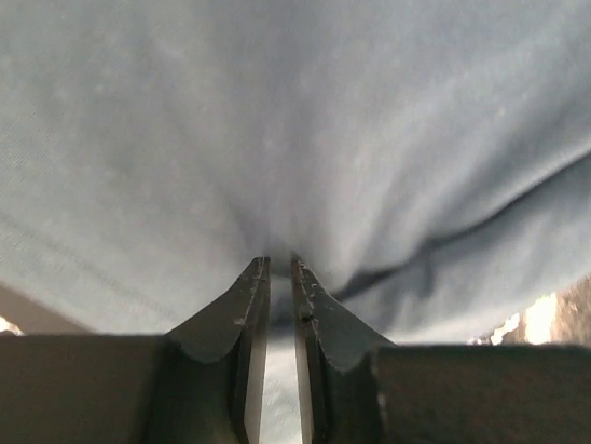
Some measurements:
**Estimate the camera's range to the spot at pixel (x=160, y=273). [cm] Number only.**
15.4

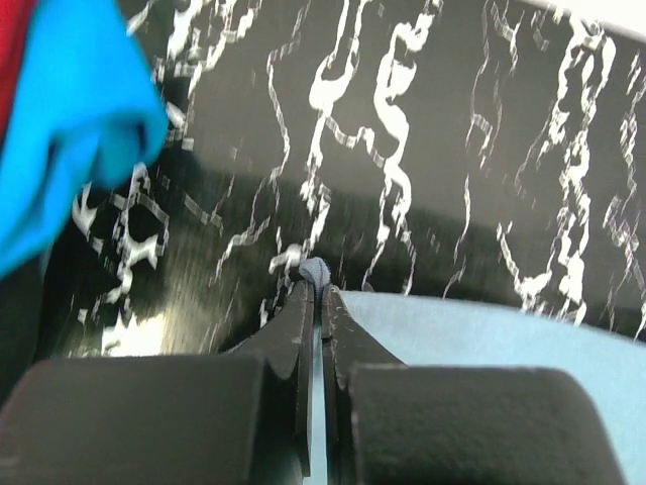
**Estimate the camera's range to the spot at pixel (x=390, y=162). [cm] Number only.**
24.4

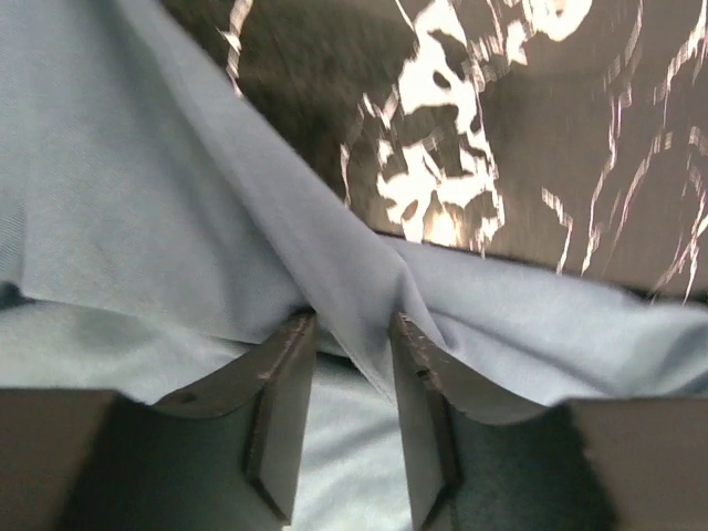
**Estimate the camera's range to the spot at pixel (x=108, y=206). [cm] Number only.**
12.0

